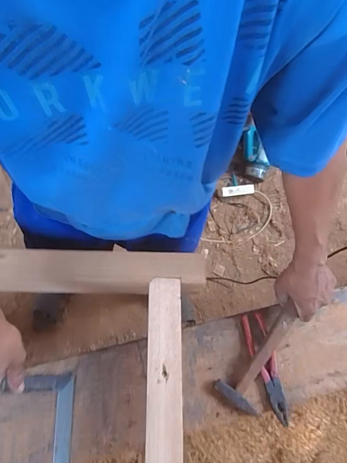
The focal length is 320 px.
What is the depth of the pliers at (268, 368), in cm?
61.3
